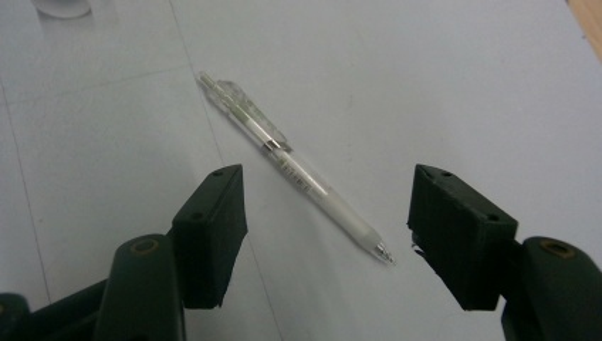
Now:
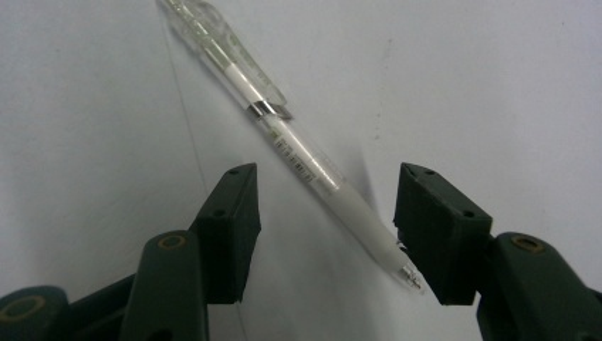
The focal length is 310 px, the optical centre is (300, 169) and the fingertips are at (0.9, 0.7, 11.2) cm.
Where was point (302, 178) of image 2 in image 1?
[302, 190]
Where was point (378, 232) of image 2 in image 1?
[356, 223]
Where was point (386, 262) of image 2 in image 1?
[365, 243]
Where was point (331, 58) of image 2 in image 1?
[314, 110]
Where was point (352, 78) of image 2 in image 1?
[329, 122]
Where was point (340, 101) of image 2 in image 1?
[322, 137]
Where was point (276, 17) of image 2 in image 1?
[275, 87]
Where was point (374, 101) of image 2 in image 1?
[345, 136]
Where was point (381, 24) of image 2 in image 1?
[344, 86]
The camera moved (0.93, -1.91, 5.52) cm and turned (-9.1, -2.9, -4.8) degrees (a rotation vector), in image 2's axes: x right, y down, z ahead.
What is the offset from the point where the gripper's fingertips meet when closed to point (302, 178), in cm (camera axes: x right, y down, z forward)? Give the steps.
Match in image 1: (302, 190)
Lens distortion: small
Without the rotation = (302, 190) rotated by (9.1, 2.9, 4.8) degrees = (318, 141)
Disparity in y = 141 − 178 = -37 px
Pixels from centre = 141 − 169 = -28 px
Depth = (focal length × move down − pixels from centre × move ahead) ÷ disparity = (310 × (-1.91) − (-28) × 5.52) ÷ (-37) = (-592.1 − (-154.56)) ÷ (-37) = -437.54 ÷ (-37) = 11.8 cm
Right of the camera = (x − centre x) × depth ÷ focal length = (302 − 300) × 11.8 ÷ 310 = 0.1 cm
Down from the camera = (y − centre y) × depth ÷ focal length = (178 − 169) × 11.8 ÷ 310 = 0.3 cm
From the fingertips = (right, down, depth) − fingertips = (0.1, 0.3, 11.8) − (0.9, 0.7, 11.2) = (-0.8, -0.4, 0.6) cm
Is that point where the fingertips would close? maybe
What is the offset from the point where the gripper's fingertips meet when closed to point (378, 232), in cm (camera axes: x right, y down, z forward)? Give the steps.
Match in image 1: (356, 223)
Lens distortion: small
Without the rotation = (356, 223) rotated by (9.1, 2.9, 4.8) degrees = (369, 179)
Disparity in y = 179 − 232 = -53 px
Pixels from centre = 179 − 169 = 10 px
Depth = (focal length × move down − pixels from centre × move ahead) ÷ disparity = (310 × (-1.91) − 10 × 5.52) ÷ (-53) = (-592.1 − 55.2) ÷ (-53) = -647.3 ÷ (-53) = 12.2 cm
Right of the camera = (x − centre x) × depth ÷ focal length = (378 − 300) × 12.2 ÷ 310 = 3.1 cm
Down from the camera = (y − centre y) × depth ÷ focal length = (232 − 169) × 12.2 ÷ 310 = 2.5 cm
From the fingertips = (right, down, depth) − fingertips = (3.1, 2.5, 12.2) − (0.9, 0.7, 11.2) = (2.2, 1.8, 1.0) cm
Is that point where the fingertips would close? no
